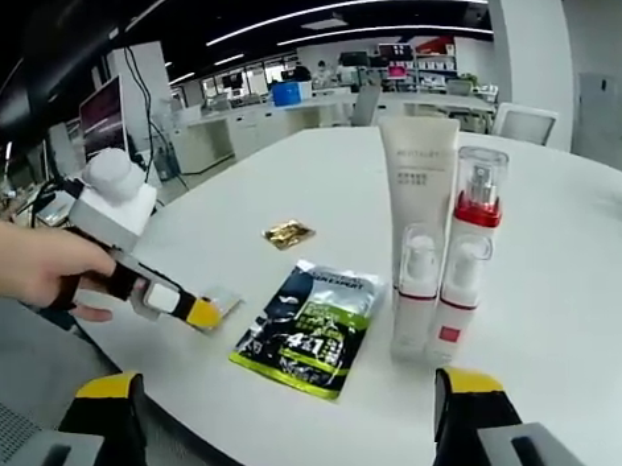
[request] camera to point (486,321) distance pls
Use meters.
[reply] About 0.230 meters
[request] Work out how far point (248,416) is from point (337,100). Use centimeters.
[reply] About 269.2 centimeters
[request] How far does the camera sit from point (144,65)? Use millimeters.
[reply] About 3242 millimeters
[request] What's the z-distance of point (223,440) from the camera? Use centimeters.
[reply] About 16.7 centimeters
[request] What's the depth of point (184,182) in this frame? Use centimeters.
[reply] About 322.4 centimeters
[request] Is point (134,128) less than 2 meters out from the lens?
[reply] No
